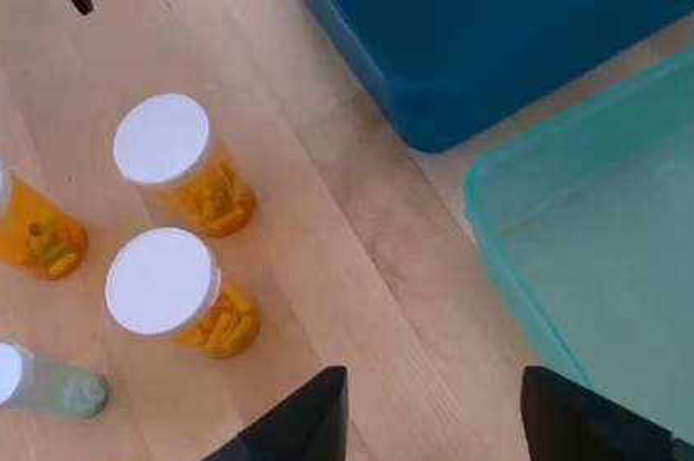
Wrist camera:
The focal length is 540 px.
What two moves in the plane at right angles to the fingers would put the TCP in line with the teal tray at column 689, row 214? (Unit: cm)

right 13.4 and up 0.5

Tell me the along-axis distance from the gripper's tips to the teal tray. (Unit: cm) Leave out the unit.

15.4

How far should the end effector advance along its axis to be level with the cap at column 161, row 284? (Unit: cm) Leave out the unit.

9.5

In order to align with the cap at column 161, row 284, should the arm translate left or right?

left

